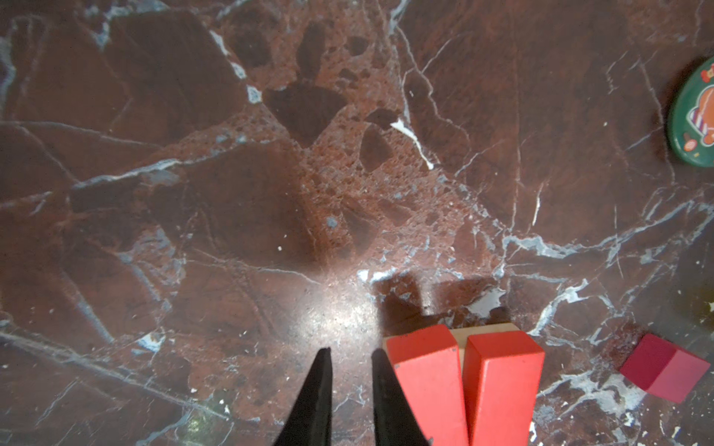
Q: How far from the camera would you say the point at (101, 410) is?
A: 12.9 cm
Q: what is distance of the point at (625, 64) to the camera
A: 11.5 cm
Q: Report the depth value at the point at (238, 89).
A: 10.1 cm
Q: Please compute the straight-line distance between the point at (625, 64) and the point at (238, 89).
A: 17.2 cm
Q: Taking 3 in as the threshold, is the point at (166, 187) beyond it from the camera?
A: yes
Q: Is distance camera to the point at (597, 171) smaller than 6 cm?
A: no
